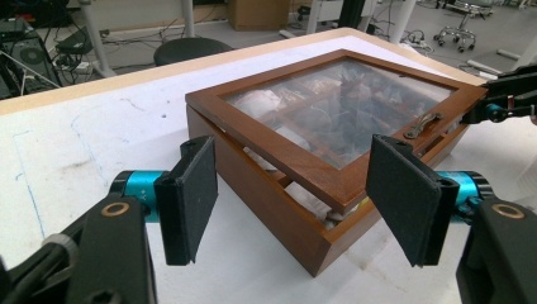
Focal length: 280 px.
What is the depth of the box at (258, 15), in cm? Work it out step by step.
Real size ≈ 56.7 cm
Opposite edges: (228, 15), (288, 15)
Apparent size = 288 - 228 = 60 px
Distance from the camera = focal length × real size / apparent size = 280 × 56.7 / 60 = 264.6 cm
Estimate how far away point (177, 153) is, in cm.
29.4
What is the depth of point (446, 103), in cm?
28.8
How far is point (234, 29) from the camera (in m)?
2.59
